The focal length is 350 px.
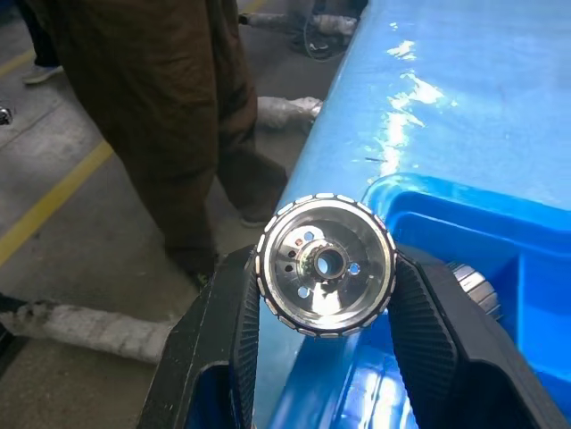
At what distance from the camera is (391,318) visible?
93 mm

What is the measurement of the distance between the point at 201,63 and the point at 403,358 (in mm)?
567

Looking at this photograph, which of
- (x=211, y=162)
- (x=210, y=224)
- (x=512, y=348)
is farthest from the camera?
(x=210, y=224)

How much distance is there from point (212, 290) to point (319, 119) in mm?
255

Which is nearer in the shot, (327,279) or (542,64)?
(327,279)

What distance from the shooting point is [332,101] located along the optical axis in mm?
320

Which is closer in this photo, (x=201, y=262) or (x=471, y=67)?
(x=471, y=67)

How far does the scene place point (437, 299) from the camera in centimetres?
6.9

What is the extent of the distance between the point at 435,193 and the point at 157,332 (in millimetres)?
772

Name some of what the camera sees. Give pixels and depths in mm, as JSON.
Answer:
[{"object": "person", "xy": [169, 116], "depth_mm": 584}]

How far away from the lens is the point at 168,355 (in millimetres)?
62

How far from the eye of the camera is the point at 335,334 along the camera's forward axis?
86 mm

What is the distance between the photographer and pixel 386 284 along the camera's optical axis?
0.086m

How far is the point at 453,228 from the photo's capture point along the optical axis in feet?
0.510

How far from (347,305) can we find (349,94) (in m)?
0.279

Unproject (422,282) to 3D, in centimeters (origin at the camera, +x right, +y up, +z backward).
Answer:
(3.0, -1.4, -7.5)

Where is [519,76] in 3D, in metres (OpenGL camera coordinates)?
(0.236, 0.138, -0.343)

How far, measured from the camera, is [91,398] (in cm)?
82.4
